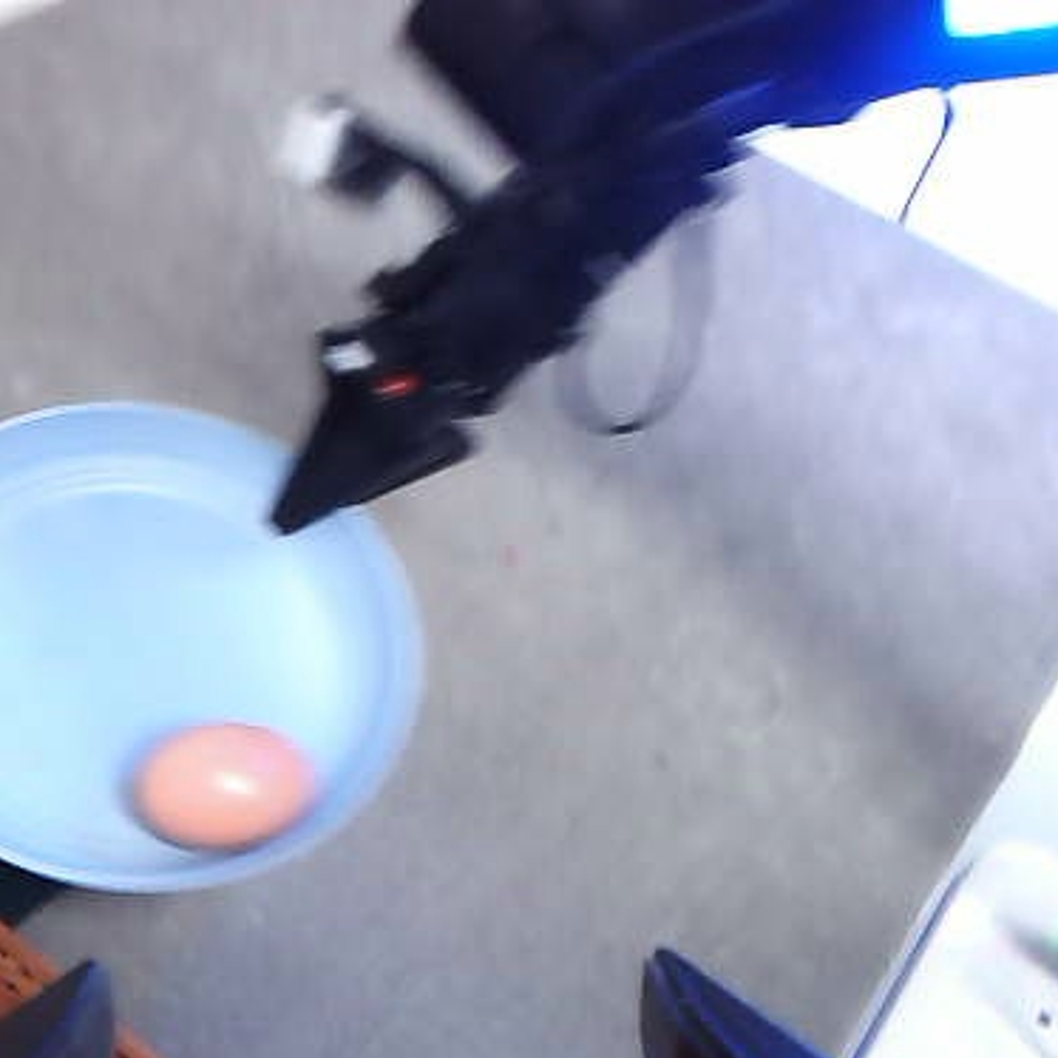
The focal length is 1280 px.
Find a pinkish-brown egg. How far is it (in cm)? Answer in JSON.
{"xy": [219, 787], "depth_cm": 49.7}
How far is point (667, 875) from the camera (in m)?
0.577
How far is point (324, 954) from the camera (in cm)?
52.4
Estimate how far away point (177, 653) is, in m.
0.557
